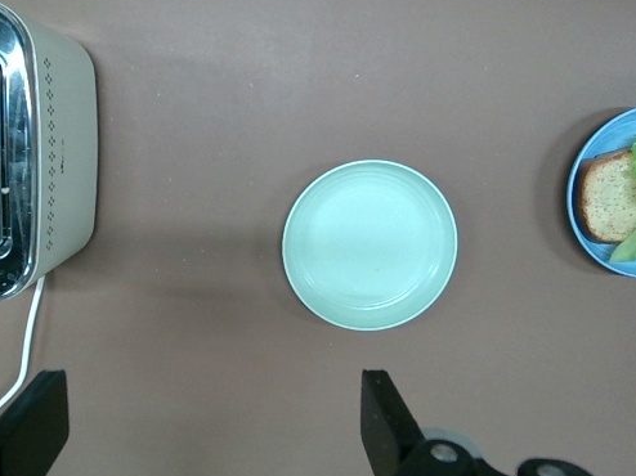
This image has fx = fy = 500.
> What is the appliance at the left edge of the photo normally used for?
It is used for browning slices of bread with heat.
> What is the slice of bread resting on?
A blue plate
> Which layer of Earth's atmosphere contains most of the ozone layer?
The stratosphere
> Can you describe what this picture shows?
A grey-brown surface seen from above holds an empty pale green plate, part of a toaster with a white cord, and a blue plate of food at the right edge, with dark gripper parts at the bottom.
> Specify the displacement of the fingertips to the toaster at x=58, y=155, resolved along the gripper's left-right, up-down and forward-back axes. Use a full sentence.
In gripper coordinates, the offset from the fingertips to the toaster at x=58, y=155 is 0.160 meters to the left, 0.071 meters up and 0.289 meters forward.
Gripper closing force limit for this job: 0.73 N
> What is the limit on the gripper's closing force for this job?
0.73 N
